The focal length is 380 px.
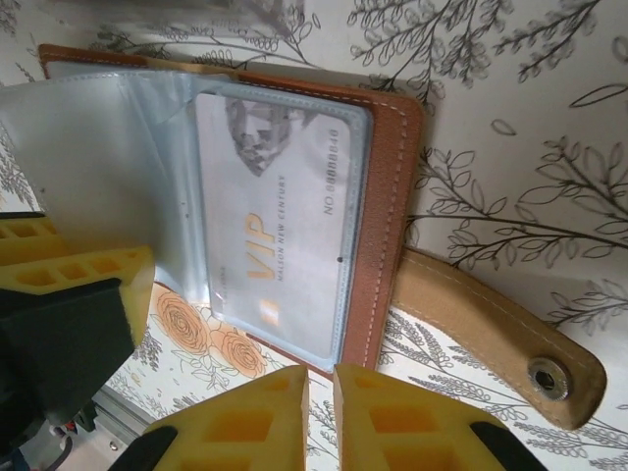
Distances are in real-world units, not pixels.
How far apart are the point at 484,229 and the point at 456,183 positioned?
0.014 metres

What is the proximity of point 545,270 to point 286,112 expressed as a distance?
78 mm

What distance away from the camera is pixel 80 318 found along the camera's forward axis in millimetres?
124

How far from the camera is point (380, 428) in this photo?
0.234 ft

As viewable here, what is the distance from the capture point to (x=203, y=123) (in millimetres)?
120

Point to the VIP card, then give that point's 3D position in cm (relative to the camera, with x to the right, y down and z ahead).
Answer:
(280, 226), at (-1.2, -0.3, 12.2)

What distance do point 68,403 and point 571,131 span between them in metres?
0.174

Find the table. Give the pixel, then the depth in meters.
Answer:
(510, 147), 0.088 meters

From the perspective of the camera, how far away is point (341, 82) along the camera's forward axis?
0.338ft

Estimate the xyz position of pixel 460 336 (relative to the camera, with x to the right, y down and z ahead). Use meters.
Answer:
(0.041, 0.029, 0.108)

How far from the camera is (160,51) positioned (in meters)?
0.133

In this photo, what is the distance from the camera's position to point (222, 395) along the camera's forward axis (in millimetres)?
74

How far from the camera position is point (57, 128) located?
12.4 centimetres

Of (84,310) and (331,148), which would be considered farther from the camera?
(84,310)

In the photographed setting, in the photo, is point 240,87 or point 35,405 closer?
point 240,87

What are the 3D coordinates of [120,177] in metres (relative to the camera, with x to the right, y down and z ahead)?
(-0.072, -0.021, 0.139)

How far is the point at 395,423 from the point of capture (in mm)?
72

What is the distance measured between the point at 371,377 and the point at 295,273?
2.08 inches

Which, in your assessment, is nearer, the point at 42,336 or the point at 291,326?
the point at 42,336
